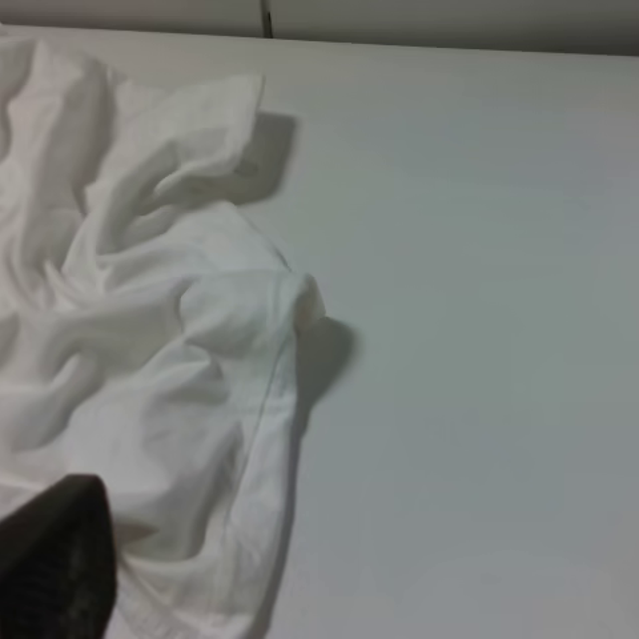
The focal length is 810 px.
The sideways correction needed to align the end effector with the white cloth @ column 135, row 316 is 0.130 meters left.
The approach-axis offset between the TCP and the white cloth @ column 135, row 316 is 0.296 meters.
